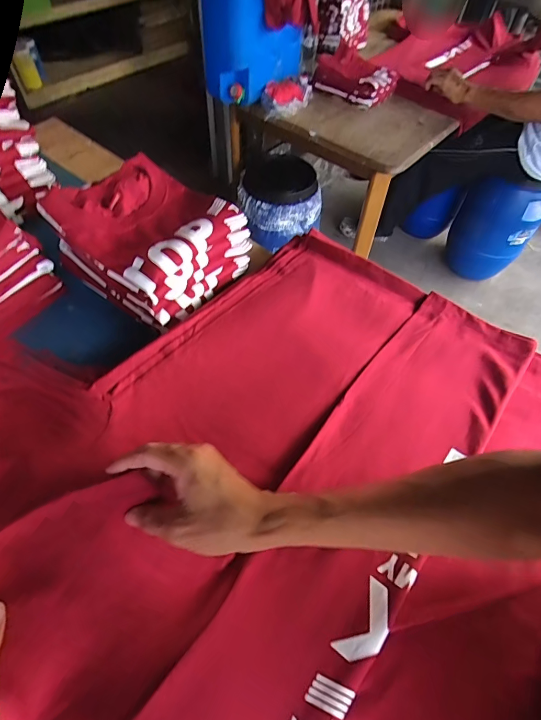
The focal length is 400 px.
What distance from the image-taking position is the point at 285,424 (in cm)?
45.9

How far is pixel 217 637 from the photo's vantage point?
335mm

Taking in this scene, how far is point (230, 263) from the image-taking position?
591 mm

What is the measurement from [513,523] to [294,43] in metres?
1.375

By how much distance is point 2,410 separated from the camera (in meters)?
0.426

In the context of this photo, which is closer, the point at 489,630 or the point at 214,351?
the point at 489,630

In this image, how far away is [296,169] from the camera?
1.481 metres

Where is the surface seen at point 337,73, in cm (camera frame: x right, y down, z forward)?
(21.1, -90.2, 124.5)

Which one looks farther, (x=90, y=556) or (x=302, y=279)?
(x=302, y=279)

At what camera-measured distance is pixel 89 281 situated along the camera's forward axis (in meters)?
0.600

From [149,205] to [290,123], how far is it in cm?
79.7

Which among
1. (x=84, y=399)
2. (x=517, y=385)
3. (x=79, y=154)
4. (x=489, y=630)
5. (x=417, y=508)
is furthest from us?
(x=79, y=154)

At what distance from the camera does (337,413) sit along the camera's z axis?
0.463 m

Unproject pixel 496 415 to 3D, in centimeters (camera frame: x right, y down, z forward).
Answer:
(26.6, 6.5, 46.6)

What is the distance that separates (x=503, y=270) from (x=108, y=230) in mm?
1769

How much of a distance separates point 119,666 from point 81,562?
83 mm

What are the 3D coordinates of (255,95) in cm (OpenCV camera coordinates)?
(-4.8, -81.7, 122.4)

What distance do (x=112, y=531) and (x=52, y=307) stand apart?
14.85 inches

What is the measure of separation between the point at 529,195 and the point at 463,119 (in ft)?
1.384

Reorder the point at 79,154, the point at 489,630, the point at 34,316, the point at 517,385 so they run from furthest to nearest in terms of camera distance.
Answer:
the point at 79,154, the point at 34,316, the point at 517,385, the point at 489,630

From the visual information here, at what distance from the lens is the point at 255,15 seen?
1029mm

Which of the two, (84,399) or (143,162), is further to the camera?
(143,162)

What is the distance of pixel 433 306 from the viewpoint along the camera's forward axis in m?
0.565
